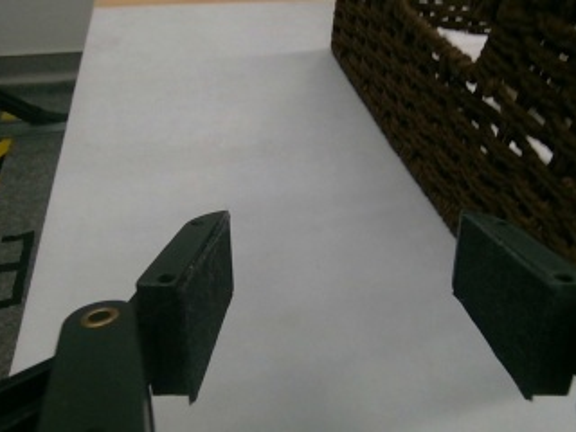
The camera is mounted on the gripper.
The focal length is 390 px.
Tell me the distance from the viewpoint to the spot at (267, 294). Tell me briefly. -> 0.187m from the camera.
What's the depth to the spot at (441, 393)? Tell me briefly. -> Maybe 0.158m.
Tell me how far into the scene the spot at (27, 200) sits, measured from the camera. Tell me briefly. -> Roughly 1.084m.
